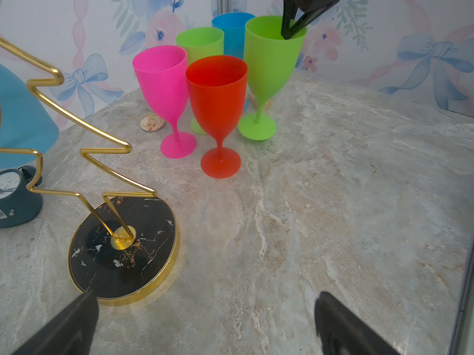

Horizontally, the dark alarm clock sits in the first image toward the left.
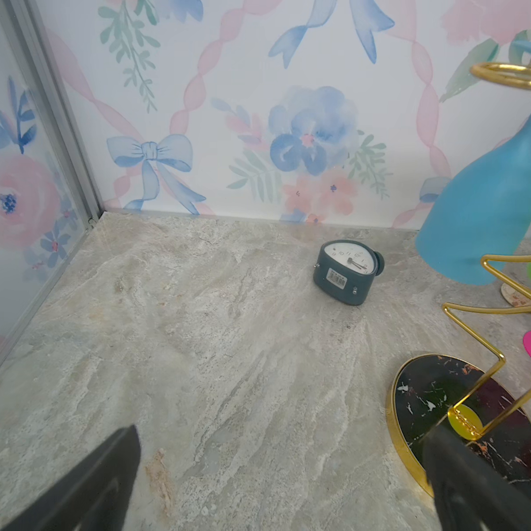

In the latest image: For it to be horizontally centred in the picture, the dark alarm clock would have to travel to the left.
